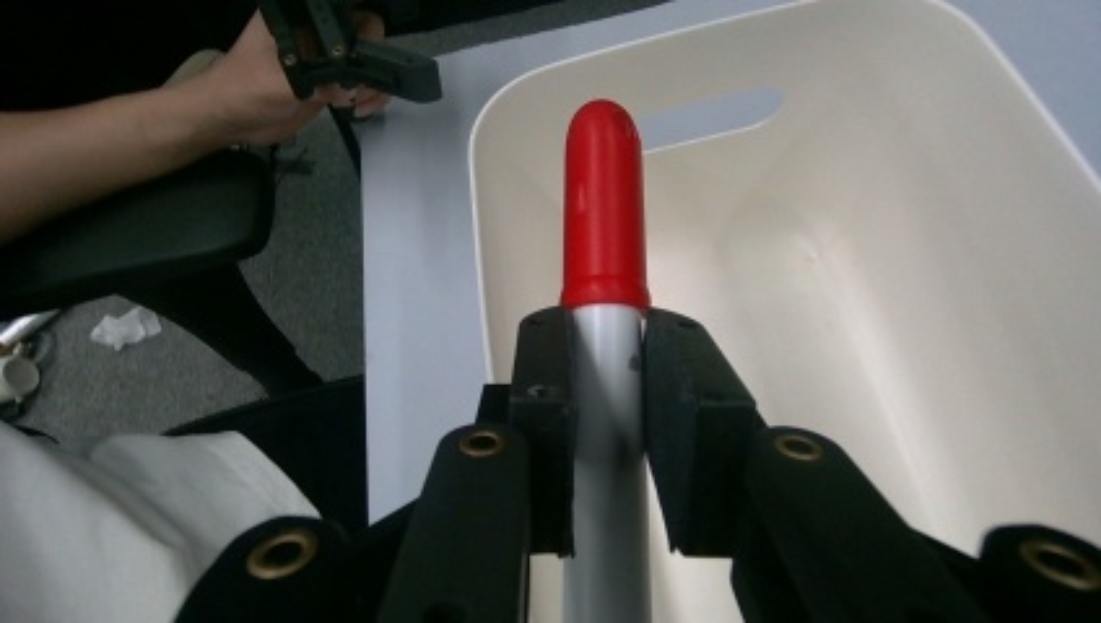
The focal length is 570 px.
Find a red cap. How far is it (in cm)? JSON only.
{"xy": [603, 211], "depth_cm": 12.0}
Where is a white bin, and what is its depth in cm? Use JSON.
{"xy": [886, 312], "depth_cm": 28.0}
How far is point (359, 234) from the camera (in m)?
1.252
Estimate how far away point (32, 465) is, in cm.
34.6
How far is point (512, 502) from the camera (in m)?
0.061
